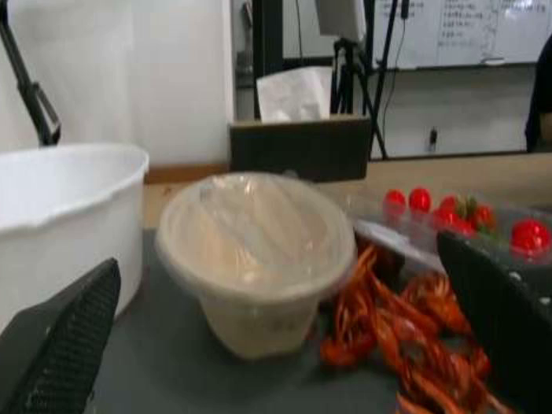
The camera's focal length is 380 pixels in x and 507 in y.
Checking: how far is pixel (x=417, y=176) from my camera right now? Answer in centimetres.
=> roughly 68.2 centimetres
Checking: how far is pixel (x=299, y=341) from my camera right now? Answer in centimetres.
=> roughly 27.6 centimetres
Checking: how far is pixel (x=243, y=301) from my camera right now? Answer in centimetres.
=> roughly 21.5 centimetres
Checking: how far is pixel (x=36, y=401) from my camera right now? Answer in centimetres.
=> roughly 7.1 centimetres
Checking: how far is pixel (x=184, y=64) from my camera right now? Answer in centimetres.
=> roughly 64.5 centimetres
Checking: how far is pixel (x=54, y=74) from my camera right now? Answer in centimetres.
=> roughly 66.5 centimetres
